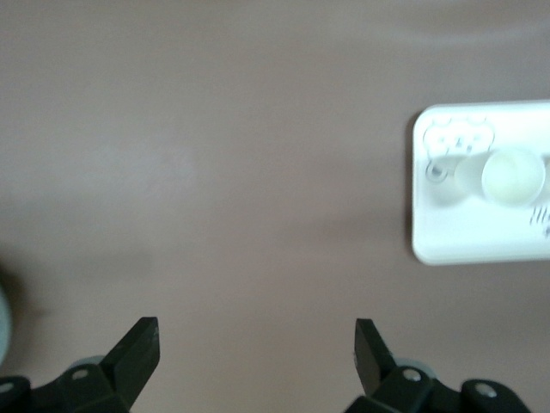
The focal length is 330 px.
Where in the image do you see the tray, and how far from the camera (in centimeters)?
[455,246], 48.8 centimeters

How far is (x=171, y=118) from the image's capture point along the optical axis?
18.21 inches

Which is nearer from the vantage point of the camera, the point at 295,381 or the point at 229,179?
the point at 229,179

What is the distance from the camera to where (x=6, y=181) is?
1.545ft

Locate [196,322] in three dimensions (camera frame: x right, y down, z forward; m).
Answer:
(-0.123, 0.169, 0.501)

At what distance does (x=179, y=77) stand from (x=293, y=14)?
177 mm

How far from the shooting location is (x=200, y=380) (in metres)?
0.51

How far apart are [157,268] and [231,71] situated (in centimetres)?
30.1

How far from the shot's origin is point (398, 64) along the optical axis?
457mm

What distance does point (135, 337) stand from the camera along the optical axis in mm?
129

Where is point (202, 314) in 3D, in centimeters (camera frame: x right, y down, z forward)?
(-11.3, 15.6, 50.0)

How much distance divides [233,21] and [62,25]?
23.0cm

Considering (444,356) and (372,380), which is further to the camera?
(444,356)

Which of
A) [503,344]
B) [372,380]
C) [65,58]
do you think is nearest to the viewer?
[372,380]

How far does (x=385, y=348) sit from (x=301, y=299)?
1.267 feet

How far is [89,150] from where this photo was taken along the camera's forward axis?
1.531 feet

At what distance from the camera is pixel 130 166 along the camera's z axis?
1.544 ft

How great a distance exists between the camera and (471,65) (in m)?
0.46
